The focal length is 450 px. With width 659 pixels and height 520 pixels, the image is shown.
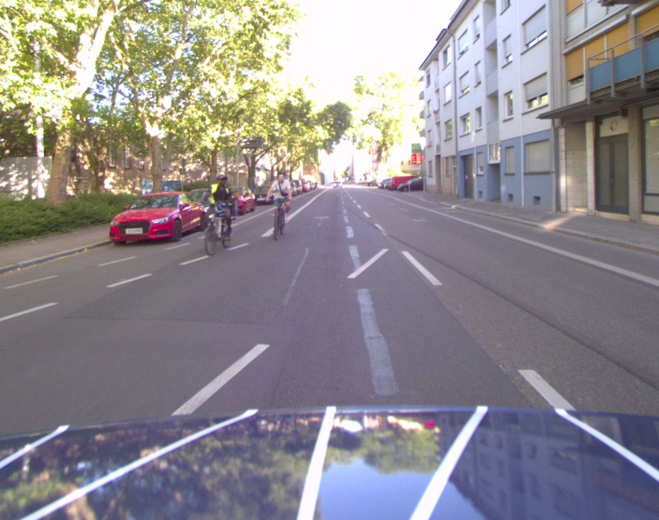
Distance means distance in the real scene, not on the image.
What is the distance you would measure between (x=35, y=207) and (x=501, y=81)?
21.6 metres

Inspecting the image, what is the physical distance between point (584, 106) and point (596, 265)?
24.0ft

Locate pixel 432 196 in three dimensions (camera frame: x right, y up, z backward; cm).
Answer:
(836, 533, -3561)

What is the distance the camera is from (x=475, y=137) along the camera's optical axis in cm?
2717

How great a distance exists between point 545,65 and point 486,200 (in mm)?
9925

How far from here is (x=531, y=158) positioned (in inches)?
777

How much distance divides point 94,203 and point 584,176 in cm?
1921

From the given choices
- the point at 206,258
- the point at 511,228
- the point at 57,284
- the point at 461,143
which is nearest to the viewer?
the point at 57,284

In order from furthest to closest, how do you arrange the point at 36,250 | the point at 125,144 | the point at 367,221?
the point at 125,144 > the point at 367,221 > the point at 36,250

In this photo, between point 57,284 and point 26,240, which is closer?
point 57,284

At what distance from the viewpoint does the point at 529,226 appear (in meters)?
15.0

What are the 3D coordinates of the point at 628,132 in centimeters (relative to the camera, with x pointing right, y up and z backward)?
(905, 387, -1294)

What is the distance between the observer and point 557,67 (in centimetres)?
1631

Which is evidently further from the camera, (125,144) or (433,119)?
(125,144)

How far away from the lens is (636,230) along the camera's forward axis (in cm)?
1218

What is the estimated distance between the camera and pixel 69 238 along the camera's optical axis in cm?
1407

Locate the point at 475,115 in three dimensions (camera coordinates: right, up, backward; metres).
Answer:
(9.24, 9.17, -26.86)

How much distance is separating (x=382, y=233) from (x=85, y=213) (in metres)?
10.1

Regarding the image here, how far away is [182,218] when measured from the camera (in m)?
13.1

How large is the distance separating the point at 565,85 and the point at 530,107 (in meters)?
3.65

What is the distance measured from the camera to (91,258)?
11245 mm

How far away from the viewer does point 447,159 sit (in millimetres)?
35307
